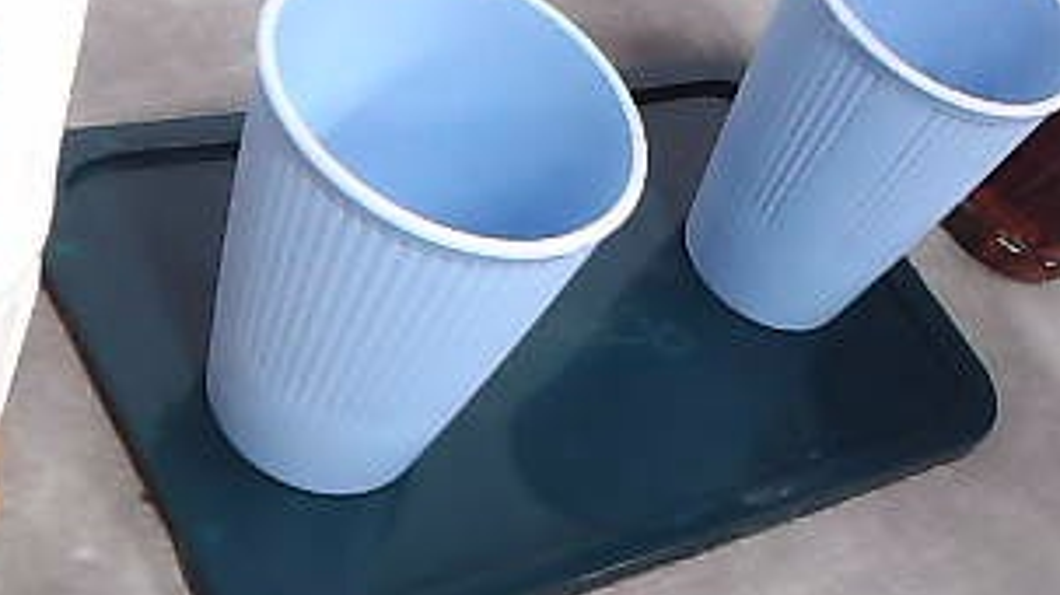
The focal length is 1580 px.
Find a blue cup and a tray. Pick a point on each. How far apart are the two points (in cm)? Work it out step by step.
Blue cup: at (855, 155), depth: about 42.0 cm
Tray: at (652, 425), depth: about 44.6 cm
Gap in the image plane: about 8.7 cm
Depth gap = 44.6 - 42.0 = 2.6 cm
Total distance = sqrt(gap in the image plane^2 + depth gap^2) = sqrt(8.7^2 + 2.6^2) = 9.1 cm
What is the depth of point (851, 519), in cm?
46.2
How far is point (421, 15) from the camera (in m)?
0.350
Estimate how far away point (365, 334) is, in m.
0.331
